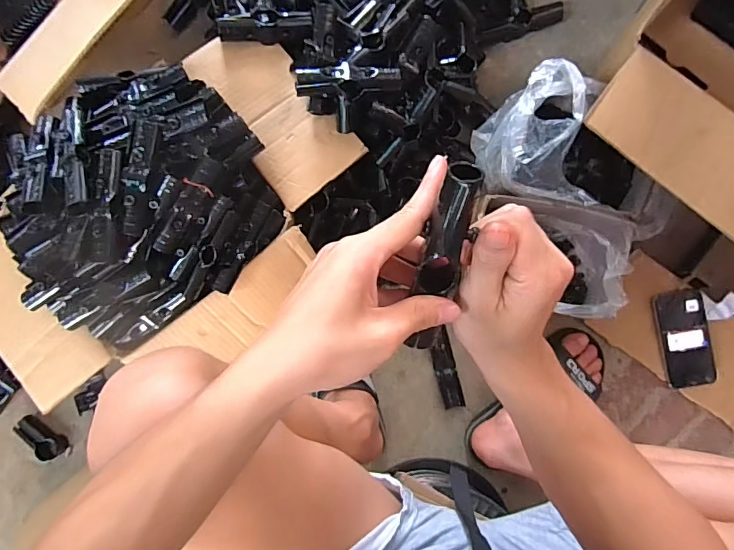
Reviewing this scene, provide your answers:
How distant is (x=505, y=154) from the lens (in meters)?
0.659

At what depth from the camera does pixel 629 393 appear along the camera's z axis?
743 millimetres

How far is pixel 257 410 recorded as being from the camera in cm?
25.2

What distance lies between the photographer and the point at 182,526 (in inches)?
11.25

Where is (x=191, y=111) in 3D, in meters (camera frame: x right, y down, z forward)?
(-0.211, -0.197, 0.545)

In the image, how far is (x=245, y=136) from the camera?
1.897 feet

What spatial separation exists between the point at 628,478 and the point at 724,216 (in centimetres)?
42.8

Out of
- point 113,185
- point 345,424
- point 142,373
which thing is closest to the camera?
point 142,373

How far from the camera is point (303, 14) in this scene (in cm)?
63.4

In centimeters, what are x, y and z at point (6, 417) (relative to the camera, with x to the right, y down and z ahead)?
(-60.5, 23.8, 75.1)

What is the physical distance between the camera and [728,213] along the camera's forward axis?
603mm

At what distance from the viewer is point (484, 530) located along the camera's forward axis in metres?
0.518

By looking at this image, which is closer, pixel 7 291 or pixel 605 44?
pixel 7 291

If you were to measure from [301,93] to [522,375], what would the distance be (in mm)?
432

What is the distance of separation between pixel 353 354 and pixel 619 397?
2.116ft

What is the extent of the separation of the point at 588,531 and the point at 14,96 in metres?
0.814

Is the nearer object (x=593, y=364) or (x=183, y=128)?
(x=183, y=128)

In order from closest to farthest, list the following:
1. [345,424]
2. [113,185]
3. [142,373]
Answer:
[142,373]
[113,185]
[345,424]

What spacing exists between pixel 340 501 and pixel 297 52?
22.61 inches

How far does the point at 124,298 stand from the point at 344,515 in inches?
14.36

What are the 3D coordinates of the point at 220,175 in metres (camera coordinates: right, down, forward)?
(-0.181, -0.122, 0.559)

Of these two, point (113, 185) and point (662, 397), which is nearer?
point (113, 185)

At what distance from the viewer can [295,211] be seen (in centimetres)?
62.8
